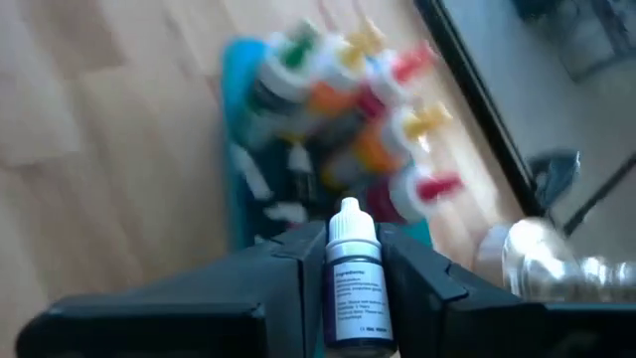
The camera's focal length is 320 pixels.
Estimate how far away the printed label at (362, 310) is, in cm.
7.8
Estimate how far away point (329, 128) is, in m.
0.246
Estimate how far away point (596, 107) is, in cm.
245.0
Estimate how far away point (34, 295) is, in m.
0.173
